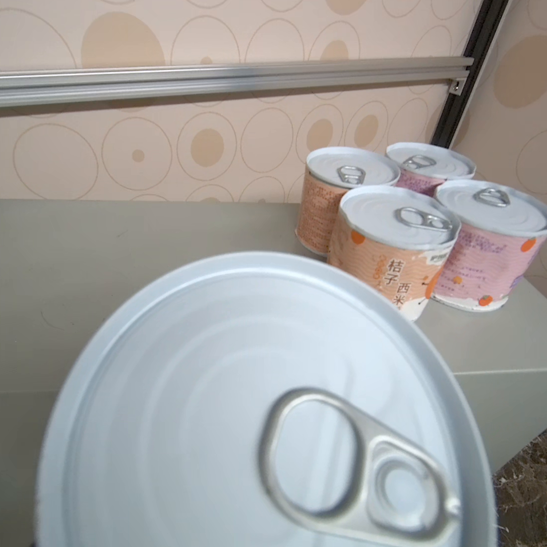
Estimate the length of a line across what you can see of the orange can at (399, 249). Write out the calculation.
Actual span ≈ 6.8 cm
Endpoints: (335, 220), (441, 268)
Span in the image = √((441 − 335)² + (268 − 220)²) = 116 px
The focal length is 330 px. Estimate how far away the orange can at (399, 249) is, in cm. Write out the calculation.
Distance from the camera = focal length × actual span ÷ span in the image = 330 × 6.8 ÷ 116 = 19.3 cm
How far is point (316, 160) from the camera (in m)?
0.28
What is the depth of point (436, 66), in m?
0.62
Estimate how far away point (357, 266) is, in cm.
20.8
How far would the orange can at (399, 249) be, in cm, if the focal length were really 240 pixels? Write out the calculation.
Distance from the camera = focal length × actual span ÷ span in the image = 240 × 6.8 ÷ 116 = 14.1 cm
